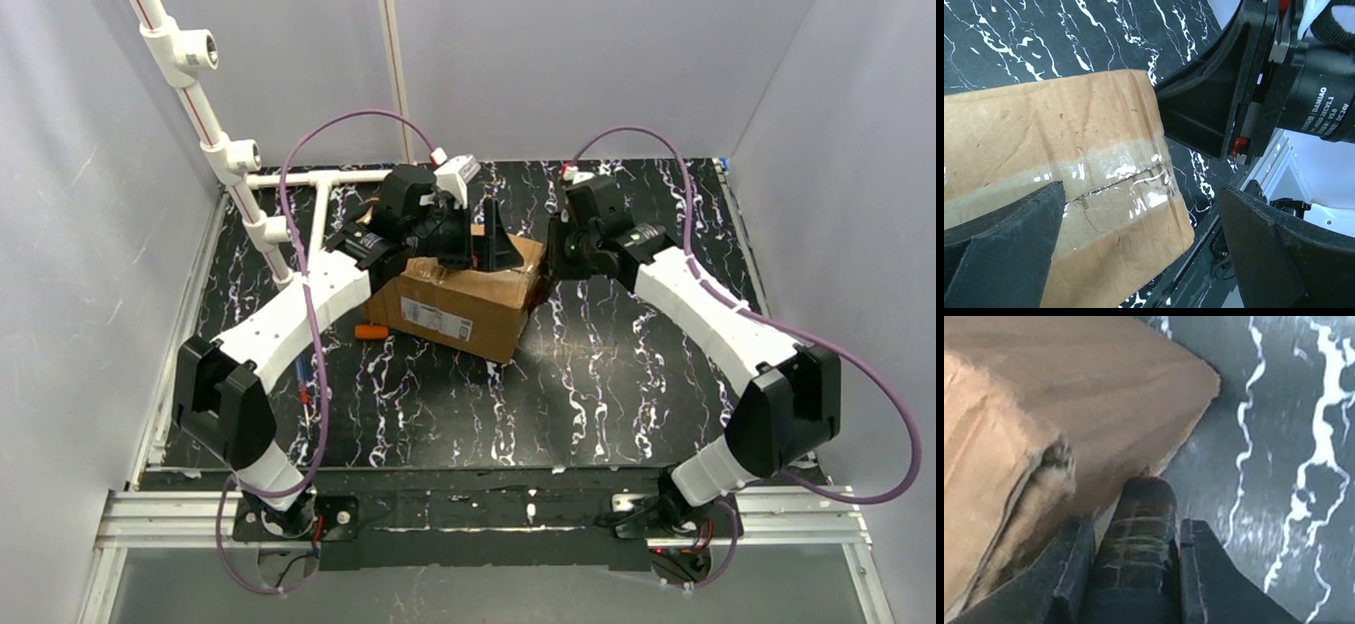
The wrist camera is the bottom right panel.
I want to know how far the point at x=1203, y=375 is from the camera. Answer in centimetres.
Around 27.6 centimetres

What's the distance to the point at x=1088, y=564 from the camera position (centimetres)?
Around 12.7 centimetres

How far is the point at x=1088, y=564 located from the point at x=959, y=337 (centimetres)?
Around 4.9 centimetres

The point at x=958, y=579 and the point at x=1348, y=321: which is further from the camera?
The point at x=1348, y=321

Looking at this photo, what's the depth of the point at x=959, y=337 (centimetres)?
Around 12.1 centimetres

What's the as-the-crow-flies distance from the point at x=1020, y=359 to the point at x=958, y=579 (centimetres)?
Around 4.4 centimetres

